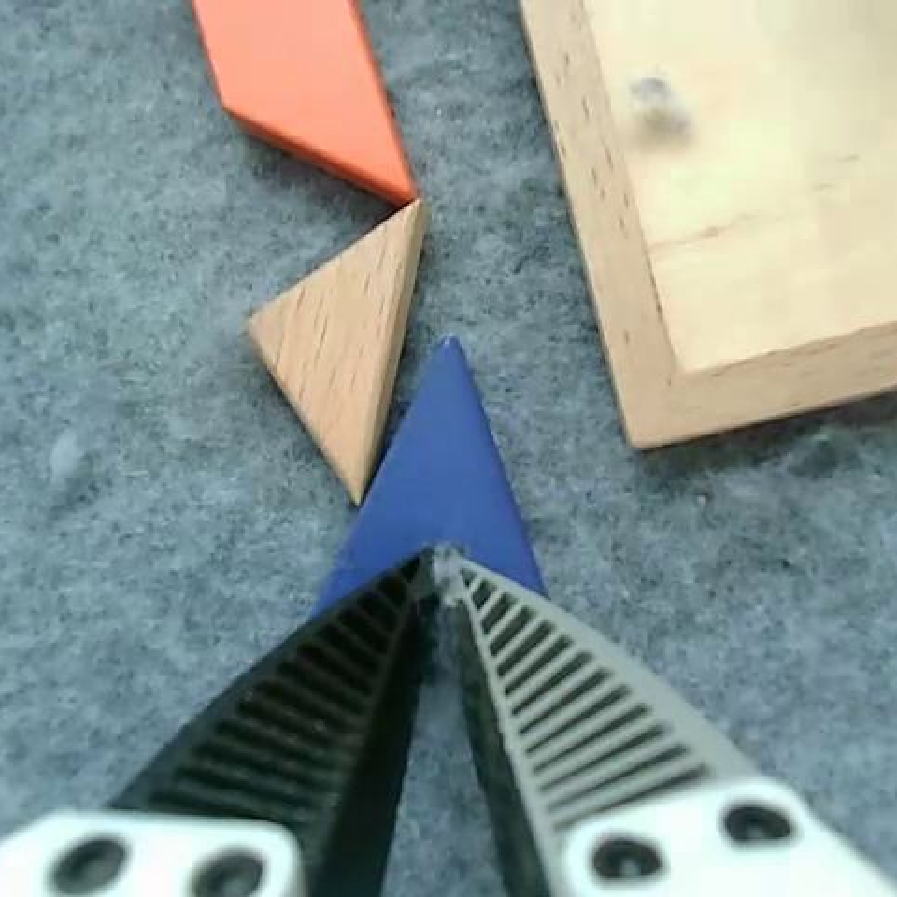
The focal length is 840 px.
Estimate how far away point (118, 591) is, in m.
0.143
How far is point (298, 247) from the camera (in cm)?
14.3
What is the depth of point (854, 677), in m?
0.127
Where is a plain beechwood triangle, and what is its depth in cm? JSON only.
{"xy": [339, 344], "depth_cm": 13.1}
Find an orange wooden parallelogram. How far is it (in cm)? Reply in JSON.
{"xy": [303, 83], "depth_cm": 13.4}
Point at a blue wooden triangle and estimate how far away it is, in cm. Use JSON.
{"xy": [440, 477], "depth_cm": 12.7}
